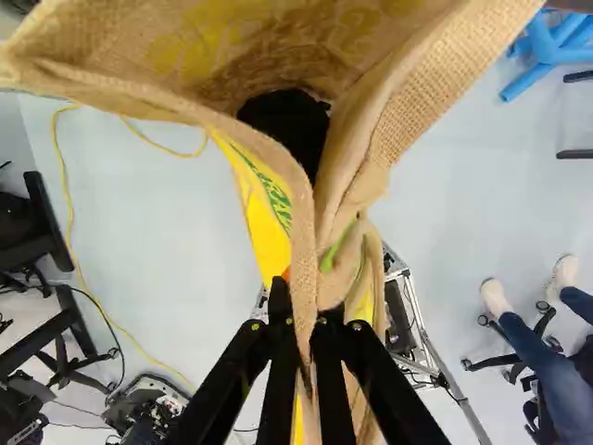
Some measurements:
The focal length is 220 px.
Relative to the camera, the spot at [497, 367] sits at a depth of 1483 mm.
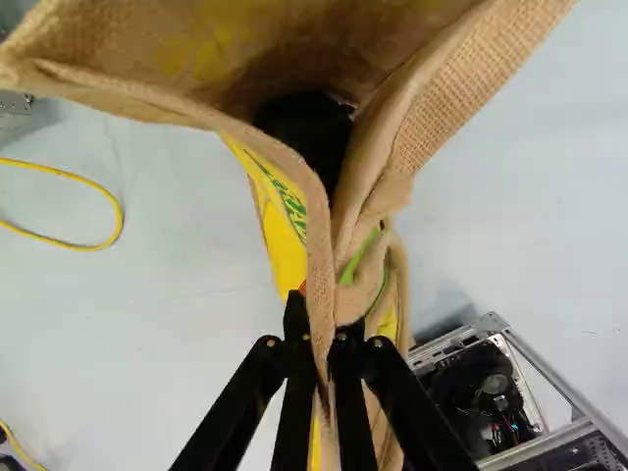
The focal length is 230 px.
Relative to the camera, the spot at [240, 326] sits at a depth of 614 mm.
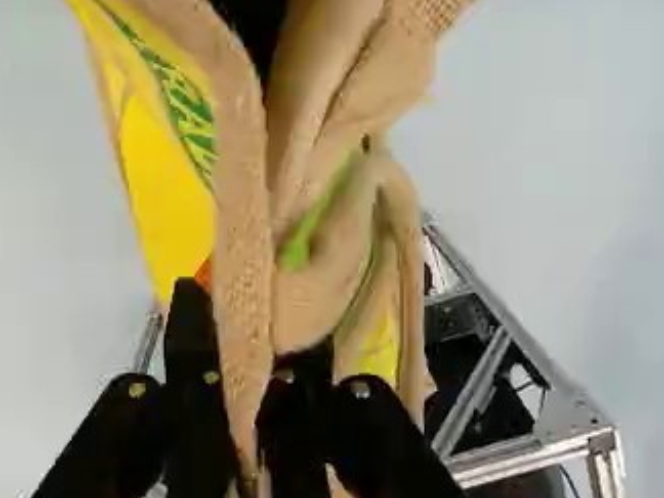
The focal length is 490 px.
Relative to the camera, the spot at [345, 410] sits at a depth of 131 mm.
